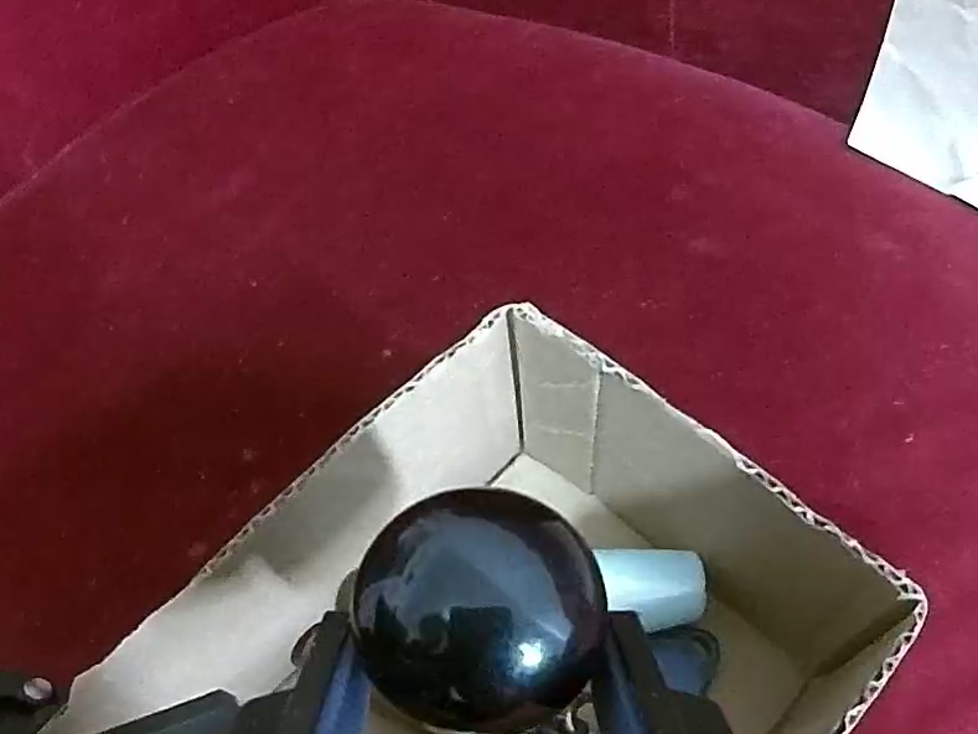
**Question:** Which side of the image is free of the seat cushion at [258, 211], right or left?
**Answer:** right

**Question:** Which of the image's two halves, left or right, should you print if you want the part of the seat cushion at [258, 211] out of the print?
**Answer:** right

